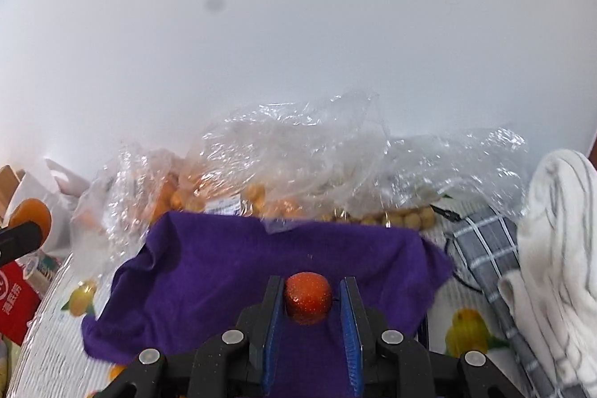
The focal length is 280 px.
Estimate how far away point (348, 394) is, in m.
0.197
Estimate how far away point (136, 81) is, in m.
0.326
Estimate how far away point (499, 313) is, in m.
0.212
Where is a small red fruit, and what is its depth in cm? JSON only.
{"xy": [308, 298], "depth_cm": 11.5}
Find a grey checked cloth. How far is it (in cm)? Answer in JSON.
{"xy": [494, 251], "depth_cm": 25.4}
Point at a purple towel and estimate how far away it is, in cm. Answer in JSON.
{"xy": [226, 269], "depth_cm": 30.8}
